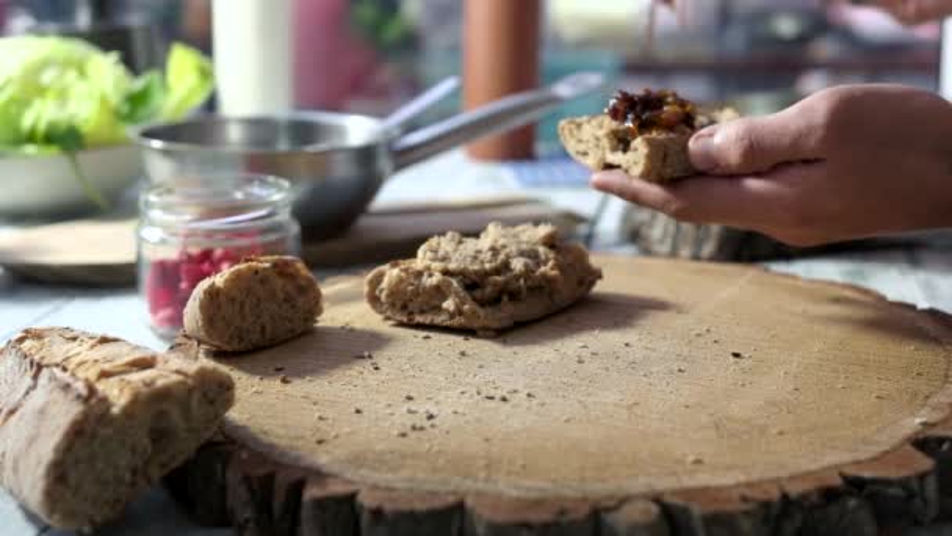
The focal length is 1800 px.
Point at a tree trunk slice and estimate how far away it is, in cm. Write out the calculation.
Position in the image: (719, 239)
Opposite edges: (622, 232), (894, 245)
Size in the image = √((894 - 622)² + (245 - 232)²) = 272 px
True size ≈ 17.4 cm
Depth = focal length · true size / size in the image = 1800 · 17.4 / 272 = 115.1 cm
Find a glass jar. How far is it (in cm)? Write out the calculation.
Position in the image: (207, 235)
Opposite edges: (140, 279), (287, 182)
Size in the image = √((287 - 140)² + (279 - 182)²) = 176 px
True size ≈ 9.9 cm
Depth = focal length · true size / size in the image = 1800 · 9.9 / 176 = 101.2 cm
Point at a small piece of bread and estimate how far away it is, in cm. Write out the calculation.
Position in the image: (484, 279)
Opposite edges: (365, 295), (600, 270)
Size in the image = √((600 - 365)² + (295 - 270)²) = 236 px
True size ≈ 12.4 cm
Depth = focal length · true size / size in the image = 1800 · 12.4 / 236 = 94.6 cm
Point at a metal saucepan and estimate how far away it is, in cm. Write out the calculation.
Position in the image: (335, 148)
Opposite edges: (147, 171), (598, 86)
Size in the image = √((598 - 147)² + (171 - 86)²) = 459 px
True size ≈ 29.4 cm
Depth = focal length · true size / size in the image = 1800 · 29.4 / 459 = 115.3 cm
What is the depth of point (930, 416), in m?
0.826
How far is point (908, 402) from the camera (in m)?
0.842
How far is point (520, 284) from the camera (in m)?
0.948
